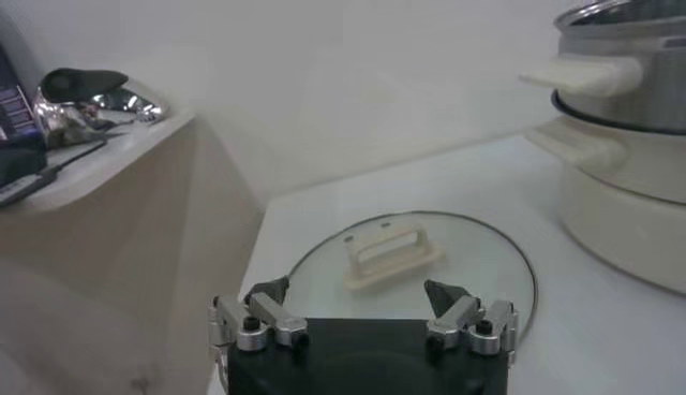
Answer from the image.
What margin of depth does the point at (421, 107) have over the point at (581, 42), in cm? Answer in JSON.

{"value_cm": 35.1}

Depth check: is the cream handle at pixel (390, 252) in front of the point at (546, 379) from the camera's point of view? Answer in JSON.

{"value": false}

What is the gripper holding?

The gripper isn't holding anything; its jaws are open and empty.

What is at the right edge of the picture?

It is a stack of cream and grey cookware with handles.

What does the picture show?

A robot gripper is in front of a glass lid with a cream handle on a white surface, with stacked cream and grey cookware to the right and a shelf holding shiny metallic and dark items to the left.

